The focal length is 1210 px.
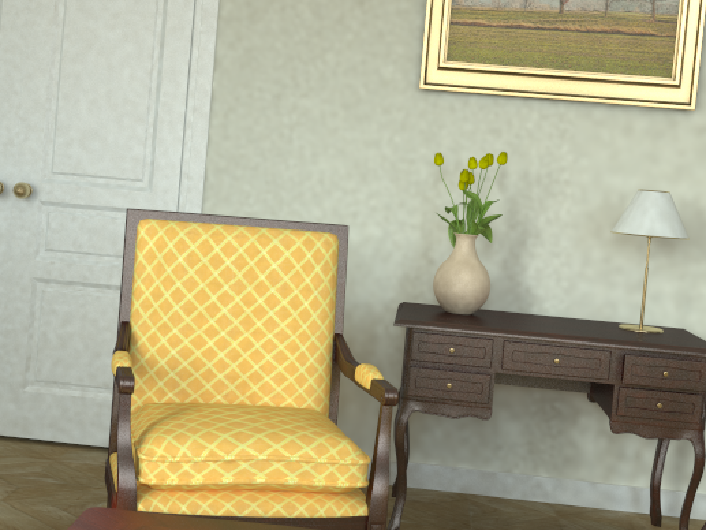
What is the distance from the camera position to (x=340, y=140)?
493 cm

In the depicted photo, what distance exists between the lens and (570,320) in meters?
4.62

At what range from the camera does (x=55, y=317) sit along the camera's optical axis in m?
5.07

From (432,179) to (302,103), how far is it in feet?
2.02

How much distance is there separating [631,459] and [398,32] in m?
1.96

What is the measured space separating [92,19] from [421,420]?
214 cm

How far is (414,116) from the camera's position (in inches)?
193

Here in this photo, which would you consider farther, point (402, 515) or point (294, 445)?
point (402, 515)

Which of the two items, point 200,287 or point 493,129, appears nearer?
point 200,287

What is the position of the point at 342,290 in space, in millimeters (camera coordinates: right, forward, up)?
(-33, 3624, -75)

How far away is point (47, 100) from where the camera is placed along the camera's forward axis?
16.4 feet

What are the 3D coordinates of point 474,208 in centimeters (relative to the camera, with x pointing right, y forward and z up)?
(45, 446, 21)

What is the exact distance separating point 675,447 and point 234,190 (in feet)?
6.74

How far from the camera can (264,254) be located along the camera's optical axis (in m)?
3.53

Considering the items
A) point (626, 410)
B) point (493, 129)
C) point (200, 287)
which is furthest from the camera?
point (493, 129)

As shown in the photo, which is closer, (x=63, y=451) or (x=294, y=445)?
(x=294, y=445)

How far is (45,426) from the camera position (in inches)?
200

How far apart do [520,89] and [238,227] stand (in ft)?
5.76

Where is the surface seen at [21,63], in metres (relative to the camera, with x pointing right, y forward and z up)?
(-1.39, 5.00, 0.84)

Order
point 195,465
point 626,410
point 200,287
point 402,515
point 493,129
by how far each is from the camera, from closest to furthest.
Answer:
point 195,465 < point 200,287 < point 626,410 < point 402,515 < point 493,129

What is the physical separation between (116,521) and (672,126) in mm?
3131

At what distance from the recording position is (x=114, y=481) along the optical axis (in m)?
3.20

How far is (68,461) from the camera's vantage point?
16.0 ft
